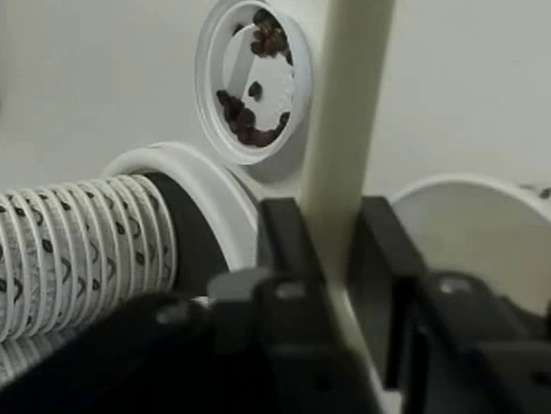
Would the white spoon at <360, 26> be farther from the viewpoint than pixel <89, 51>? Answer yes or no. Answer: No
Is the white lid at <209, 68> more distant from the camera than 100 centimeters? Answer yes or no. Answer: No
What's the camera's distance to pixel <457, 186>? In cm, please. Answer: 22.3 centimeters
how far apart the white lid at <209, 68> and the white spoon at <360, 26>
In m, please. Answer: 0.363 meters
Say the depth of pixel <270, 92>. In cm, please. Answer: 46.9 centimeters
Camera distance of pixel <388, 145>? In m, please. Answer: 0.401 meters
